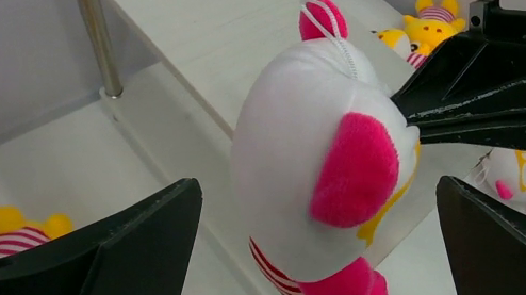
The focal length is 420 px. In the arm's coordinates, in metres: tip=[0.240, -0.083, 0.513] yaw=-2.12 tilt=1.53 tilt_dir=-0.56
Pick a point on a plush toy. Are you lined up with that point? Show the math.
Plush toy: at (326, 150)
Where the gripper would land if lowered vertically: (314, 196)
Gap right in the picture ~ 0.002 m
Gap up in the picture ~ 0.014 m
Picture right, in the arm's axes = (cos(yaw), sin(yaw)) = (cos(-2.12), sin(-2.12)) = (-0.522, -0.853)
Picture up, in the arm's axes = (-sin(yaw), cos(yaw)) = (0.853, -0.522)
Move = gap right * picture right + gap up * picture up = 0.002 * (-0.522, -0.853) + 0.014 * (0.853, -0.522) = (0.011, -0.009) m
Goal = tip + move = (0.240, -0.083) + (0.011, -0.009) = (0.251, -0.092) m
Distance to move = sqrt(0.011**2 + (-0.009)**2) = 0.014 m
Lined up (within 0.02 m)? 0.014 < 0.02, so yes
